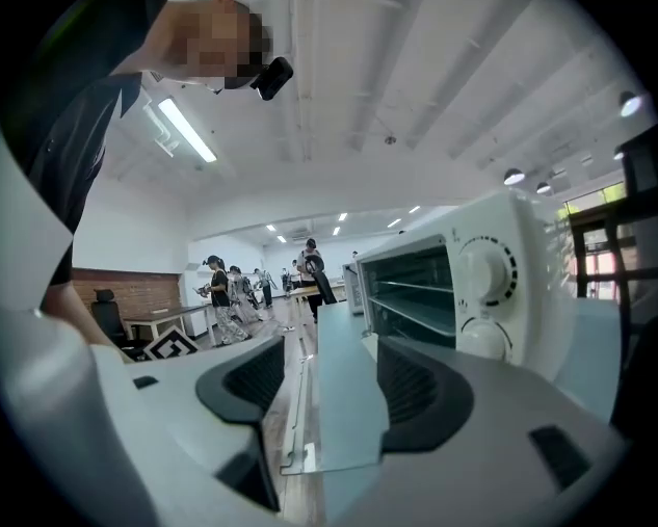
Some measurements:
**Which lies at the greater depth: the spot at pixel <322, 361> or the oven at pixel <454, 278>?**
The spot at pixel <322, 361>.

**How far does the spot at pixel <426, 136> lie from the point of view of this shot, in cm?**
262.0 centimeters.

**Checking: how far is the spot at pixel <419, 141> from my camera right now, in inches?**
109.5 inches.

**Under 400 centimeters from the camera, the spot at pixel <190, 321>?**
Yep.

